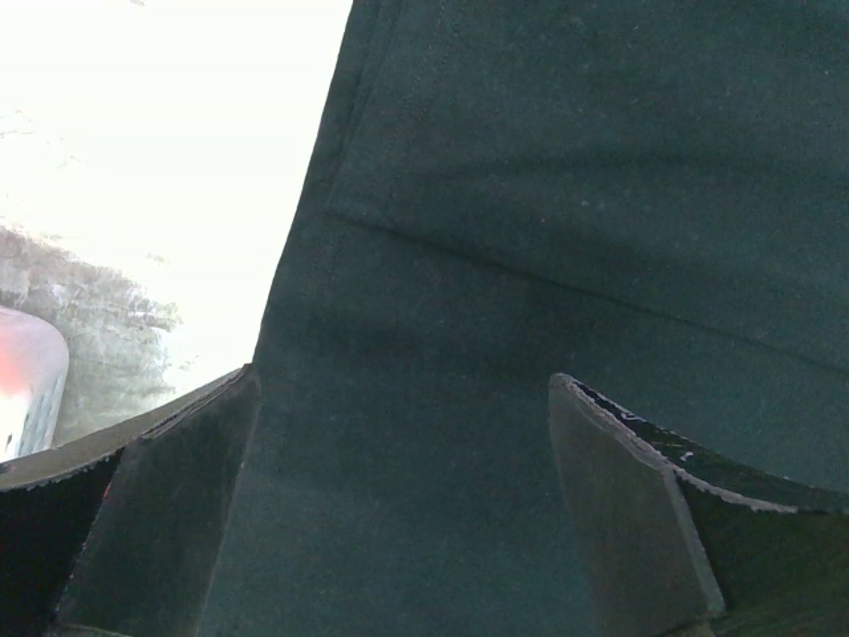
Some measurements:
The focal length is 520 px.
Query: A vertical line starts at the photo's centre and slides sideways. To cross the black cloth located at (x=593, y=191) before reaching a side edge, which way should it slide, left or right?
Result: right
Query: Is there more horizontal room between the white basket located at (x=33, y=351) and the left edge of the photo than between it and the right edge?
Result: no
